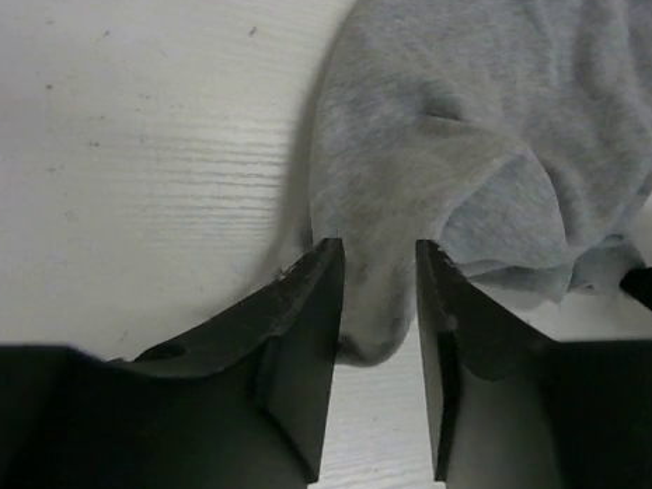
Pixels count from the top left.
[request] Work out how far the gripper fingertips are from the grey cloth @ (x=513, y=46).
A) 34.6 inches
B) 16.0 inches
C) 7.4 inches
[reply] C
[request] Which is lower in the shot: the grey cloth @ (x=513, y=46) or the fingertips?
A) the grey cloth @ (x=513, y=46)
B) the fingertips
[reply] B
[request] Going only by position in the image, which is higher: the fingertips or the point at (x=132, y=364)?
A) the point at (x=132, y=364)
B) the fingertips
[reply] B
